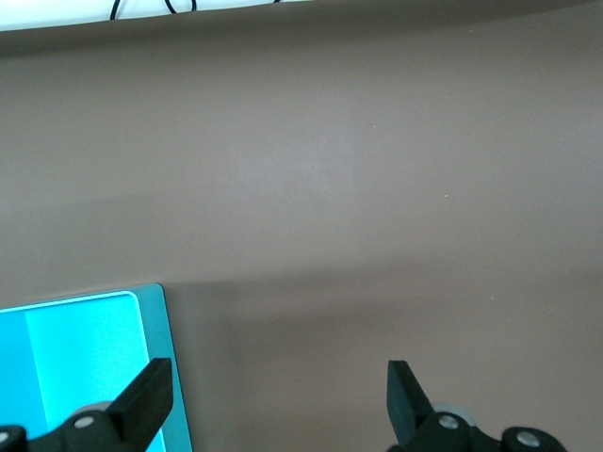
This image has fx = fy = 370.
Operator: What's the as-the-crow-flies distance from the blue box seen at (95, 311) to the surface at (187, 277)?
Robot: 15.1 cm
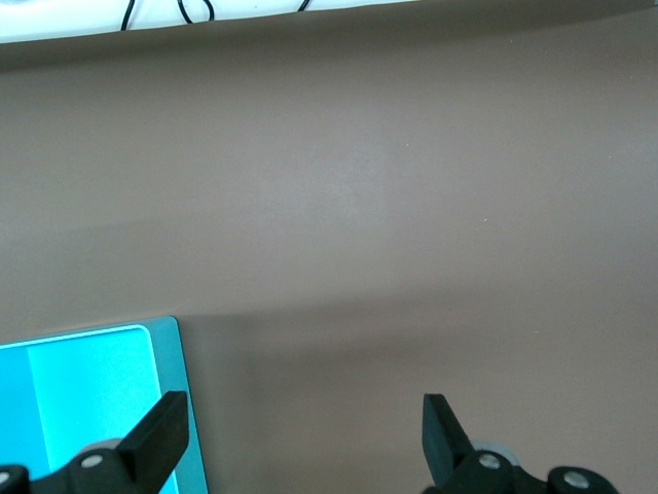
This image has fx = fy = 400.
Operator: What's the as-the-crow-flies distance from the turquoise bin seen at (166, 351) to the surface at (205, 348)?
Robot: 7.2 cm
